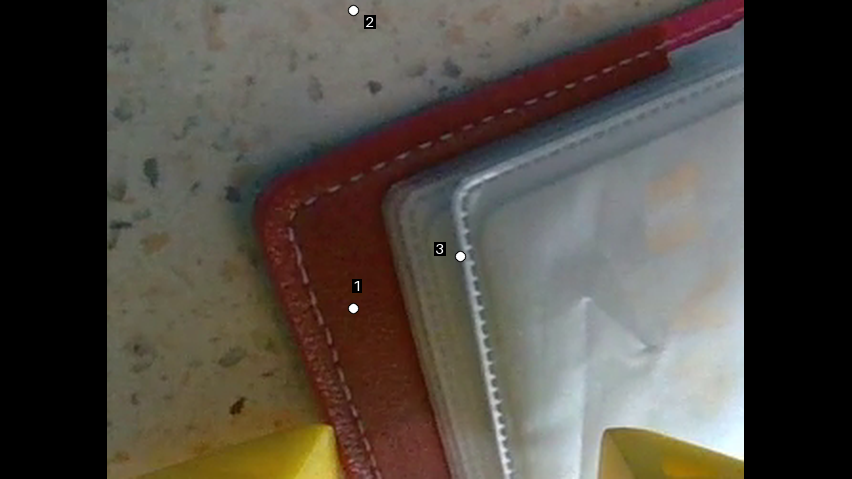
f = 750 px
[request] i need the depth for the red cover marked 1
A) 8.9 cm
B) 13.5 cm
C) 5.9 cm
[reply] A
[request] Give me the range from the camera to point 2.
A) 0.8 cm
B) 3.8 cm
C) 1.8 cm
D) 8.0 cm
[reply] D
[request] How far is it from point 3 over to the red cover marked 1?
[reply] 1.4 cm.
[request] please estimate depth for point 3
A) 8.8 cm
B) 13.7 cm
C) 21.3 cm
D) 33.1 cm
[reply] A
